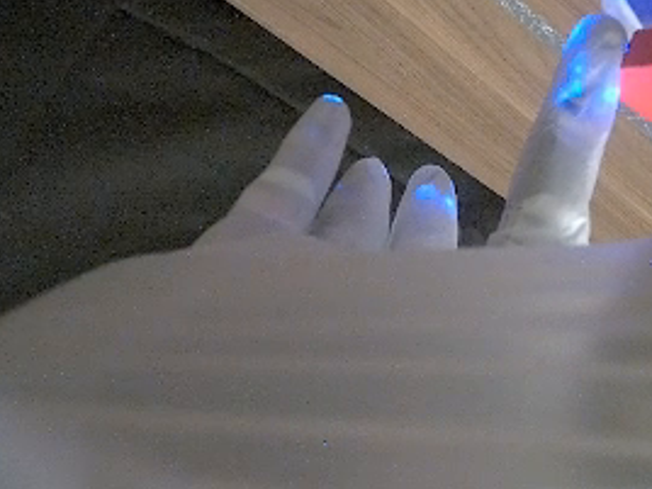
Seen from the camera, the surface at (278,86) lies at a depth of 578 mm.
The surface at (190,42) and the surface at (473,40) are 280 mm apart.
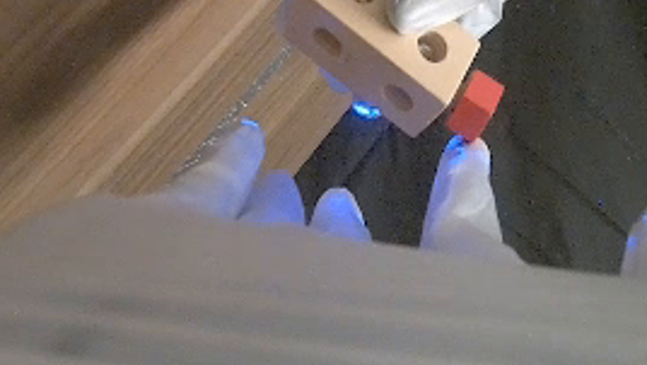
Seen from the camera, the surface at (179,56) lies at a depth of 317 mm.
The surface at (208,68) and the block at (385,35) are 188 mm apart.
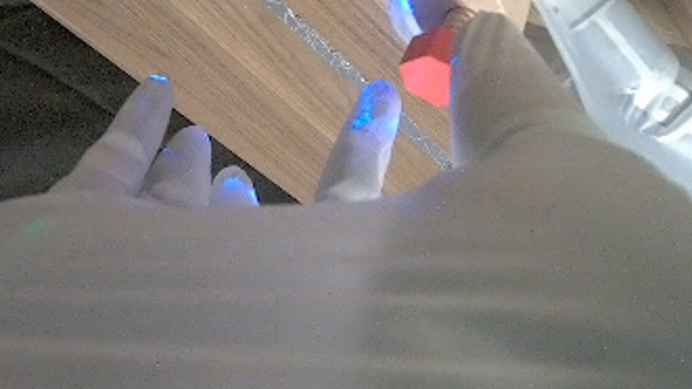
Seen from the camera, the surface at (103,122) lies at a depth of 519 mm.
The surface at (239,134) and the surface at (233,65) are 136 mm apart.
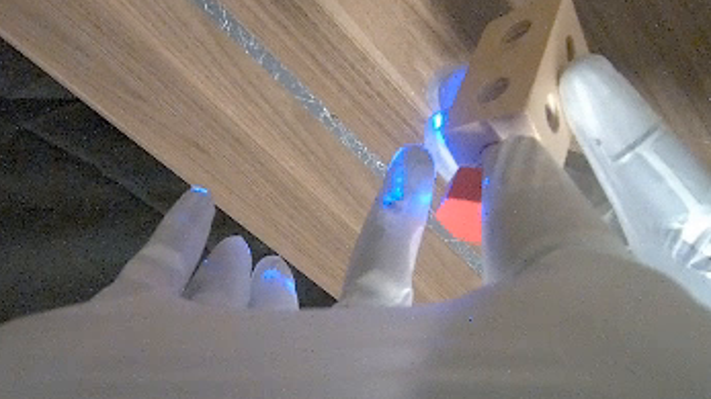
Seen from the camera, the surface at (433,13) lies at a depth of 308 mm.
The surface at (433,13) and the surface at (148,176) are 394 mm apart.
